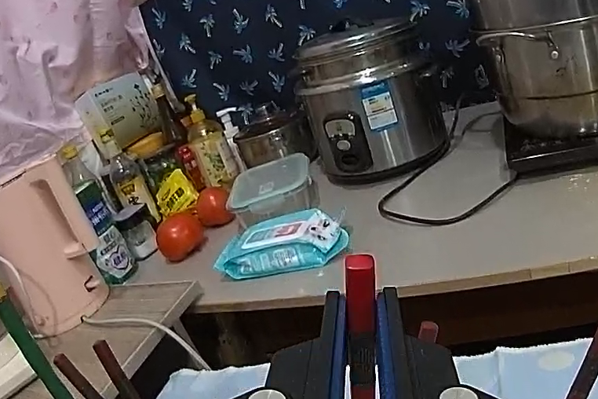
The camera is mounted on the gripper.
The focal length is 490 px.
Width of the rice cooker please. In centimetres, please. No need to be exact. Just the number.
24
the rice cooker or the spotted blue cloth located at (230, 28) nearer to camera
rice cooker
